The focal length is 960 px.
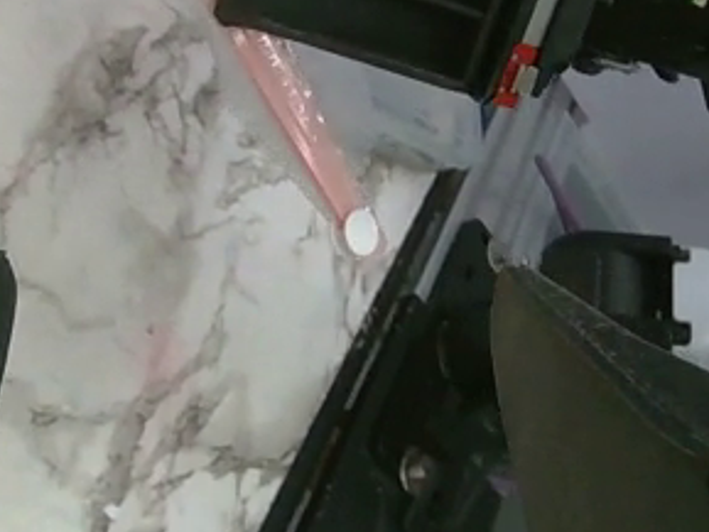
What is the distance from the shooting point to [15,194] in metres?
0.405

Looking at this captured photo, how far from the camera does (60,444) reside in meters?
0.399

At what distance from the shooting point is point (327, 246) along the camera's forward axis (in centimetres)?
55.4

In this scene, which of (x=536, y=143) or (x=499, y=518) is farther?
(x=536, y=143)

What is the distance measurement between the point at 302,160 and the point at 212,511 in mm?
209

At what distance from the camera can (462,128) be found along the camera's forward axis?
0.646 meters

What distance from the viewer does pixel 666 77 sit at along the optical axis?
0.334m

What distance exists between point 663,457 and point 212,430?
1.295 feet

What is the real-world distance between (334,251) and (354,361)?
2.49 inches

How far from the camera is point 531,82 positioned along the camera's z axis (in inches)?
11.20

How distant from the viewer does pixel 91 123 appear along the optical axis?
0.442m

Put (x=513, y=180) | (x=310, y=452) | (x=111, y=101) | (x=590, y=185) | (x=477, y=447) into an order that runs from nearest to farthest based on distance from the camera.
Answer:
(x=111, y=101) → (x=310, y=452) → (x=477, y=447) → (x=513, y=180) → (x=590, y=185)

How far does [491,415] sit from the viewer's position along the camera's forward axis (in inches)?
24.02

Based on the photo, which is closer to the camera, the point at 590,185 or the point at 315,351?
the point at 315,351

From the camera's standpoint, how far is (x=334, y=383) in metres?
0.534

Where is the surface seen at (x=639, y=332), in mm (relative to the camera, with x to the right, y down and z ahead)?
(142, 32, 497)

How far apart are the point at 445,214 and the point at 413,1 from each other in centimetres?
36.3

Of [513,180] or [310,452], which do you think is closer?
[310,452]

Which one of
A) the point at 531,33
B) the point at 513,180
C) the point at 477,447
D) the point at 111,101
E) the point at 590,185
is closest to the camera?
the point at 531,33

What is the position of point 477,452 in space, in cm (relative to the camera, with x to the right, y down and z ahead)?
(7.4, 11.2, 60.5)

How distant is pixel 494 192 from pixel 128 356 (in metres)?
0.346

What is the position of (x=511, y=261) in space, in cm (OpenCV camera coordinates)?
(11.0, -0.5, 69.3)

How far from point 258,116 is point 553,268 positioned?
0.272 meters
